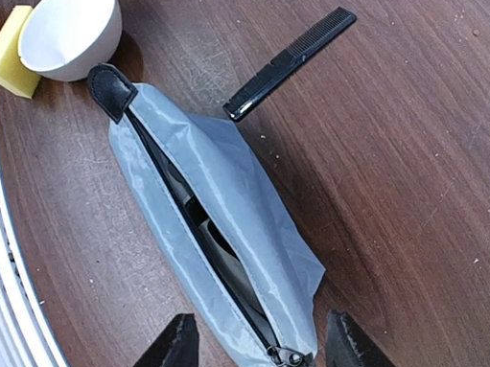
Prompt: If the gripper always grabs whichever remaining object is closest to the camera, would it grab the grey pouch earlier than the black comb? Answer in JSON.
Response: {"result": "yes"}

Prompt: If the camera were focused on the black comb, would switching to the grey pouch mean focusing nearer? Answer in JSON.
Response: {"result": "yes"}

